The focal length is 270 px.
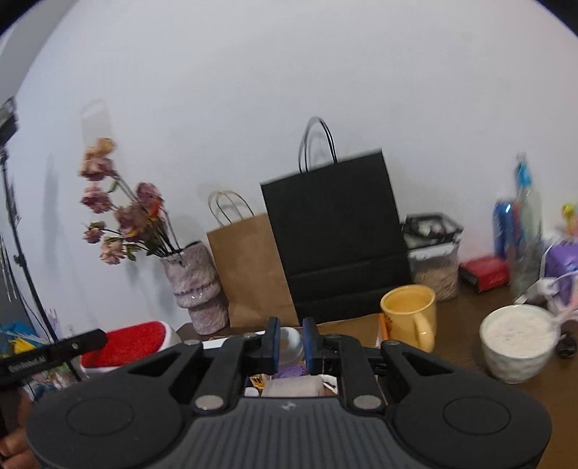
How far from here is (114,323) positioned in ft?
3.43

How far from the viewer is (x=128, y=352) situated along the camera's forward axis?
19.2 cm

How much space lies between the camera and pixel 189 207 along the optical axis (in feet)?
2.36

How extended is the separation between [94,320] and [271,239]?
1168 millimetres

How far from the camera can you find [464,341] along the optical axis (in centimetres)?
36.7

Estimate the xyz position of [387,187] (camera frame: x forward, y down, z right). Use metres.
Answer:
(0.457, -0.134, 0.178)

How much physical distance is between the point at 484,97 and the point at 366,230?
45.2 cm

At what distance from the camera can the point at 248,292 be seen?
26.29 inches

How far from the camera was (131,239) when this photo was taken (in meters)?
0.56

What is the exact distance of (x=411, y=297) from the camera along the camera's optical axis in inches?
17.72

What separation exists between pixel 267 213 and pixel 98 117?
824 mm

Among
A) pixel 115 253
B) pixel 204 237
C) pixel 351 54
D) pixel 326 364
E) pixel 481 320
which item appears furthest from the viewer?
pixel 204 237

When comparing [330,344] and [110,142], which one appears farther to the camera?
[110,142]

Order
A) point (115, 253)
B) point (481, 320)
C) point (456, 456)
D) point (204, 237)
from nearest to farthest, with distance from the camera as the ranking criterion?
point (456, 456) < point (481, 320) < point (115, 253) < point (204, 237)

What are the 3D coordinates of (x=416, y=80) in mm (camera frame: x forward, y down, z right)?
(454, -404, 283)

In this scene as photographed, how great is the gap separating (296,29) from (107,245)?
72.5cm

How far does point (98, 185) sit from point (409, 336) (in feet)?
2.39

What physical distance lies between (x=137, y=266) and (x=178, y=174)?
15.49 inches

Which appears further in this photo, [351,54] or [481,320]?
[351,54]

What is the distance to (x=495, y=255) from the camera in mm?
520

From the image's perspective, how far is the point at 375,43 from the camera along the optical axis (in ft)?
1.46

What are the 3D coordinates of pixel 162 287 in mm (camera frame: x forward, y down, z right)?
(859, 94, -444)

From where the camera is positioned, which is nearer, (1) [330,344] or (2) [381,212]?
(1) [330,344]
